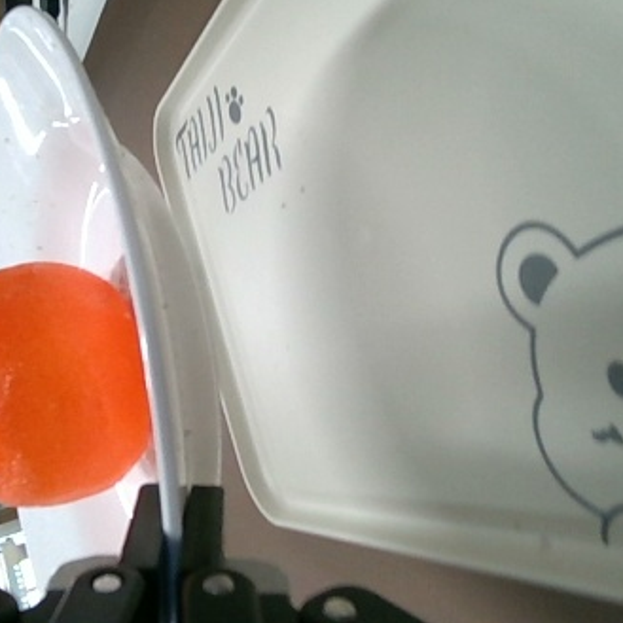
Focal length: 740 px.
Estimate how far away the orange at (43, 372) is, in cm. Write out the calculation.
Physical size ~ 7.1 cm
Edges: (23, 266), (67, 500)
Apparent size = sqrt((67 - 23)**2 + (500 - 266)**2) = 238 px
Depth = focal length * physical size / apparent size = 740 * 7.1 / 238 = 22.1 cm
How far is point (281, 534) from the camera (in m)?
0.44
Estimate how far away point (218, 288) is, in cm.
44.8
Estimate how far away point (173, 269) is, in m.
0.17
